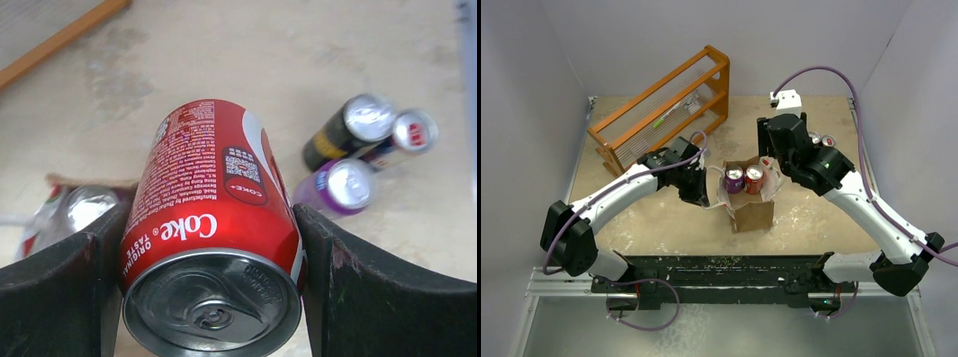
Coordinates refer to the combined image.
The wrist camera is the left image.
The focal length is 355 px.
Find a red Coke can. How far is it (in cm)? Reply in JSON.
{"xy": [210, 196], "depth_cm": 10.6}
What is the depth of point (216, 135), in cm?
13.8
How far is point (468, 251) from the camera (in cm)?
49.4
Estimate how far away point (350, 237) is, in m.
0.104
